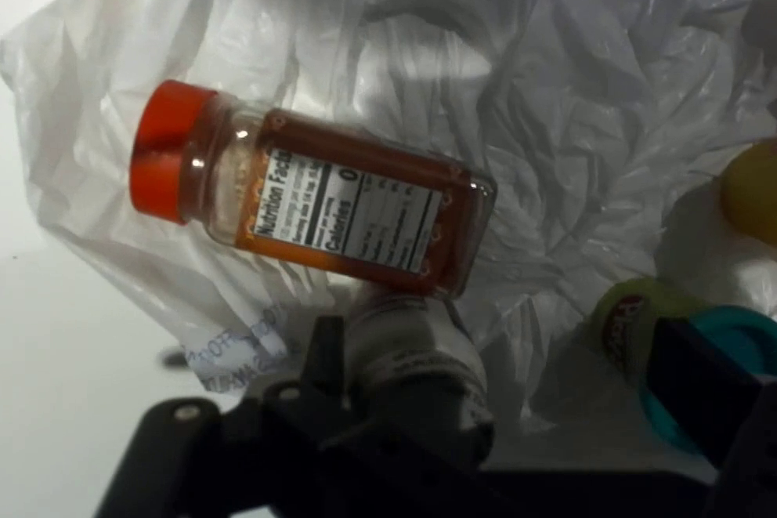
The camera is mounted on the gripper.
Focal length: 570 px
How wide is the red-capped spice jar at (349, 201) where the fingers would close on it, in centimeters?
approximately 4 cm
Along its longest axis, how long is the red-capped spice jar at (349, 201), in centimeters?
approximately 11 cm
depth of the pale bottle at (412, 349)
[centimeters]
approximately 16 cm
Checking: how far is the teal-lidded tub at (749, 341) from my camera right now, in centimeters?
approximately 19 cm
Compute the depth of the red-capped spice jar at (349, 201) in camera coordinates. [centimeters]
approximately 17 cm
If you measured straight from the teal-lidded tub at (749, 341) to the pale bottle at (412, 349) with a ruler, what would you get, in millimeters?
approximately 114 mm
